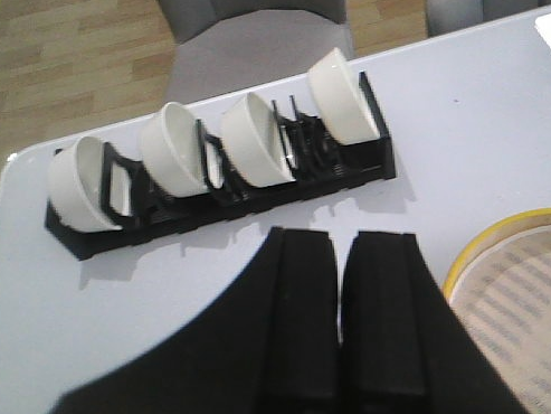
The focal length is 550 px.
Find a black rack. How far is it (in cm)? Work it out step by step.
Position in the image: (324, 166)
Endpoints: (201, 122), (228, 219)
Span in pixels = sqrt((228 - 201)^2 + (219 - 122)^2) = 101 px
Real span ≈ 12.9 cm
Depth = focal length * real span / span in pixels = 550 * 12.9 / 101 = 70.2 cm
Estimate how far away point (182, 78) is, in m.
1.34
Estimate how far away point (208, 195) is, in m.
0.67
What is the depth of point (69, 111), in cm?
215.8
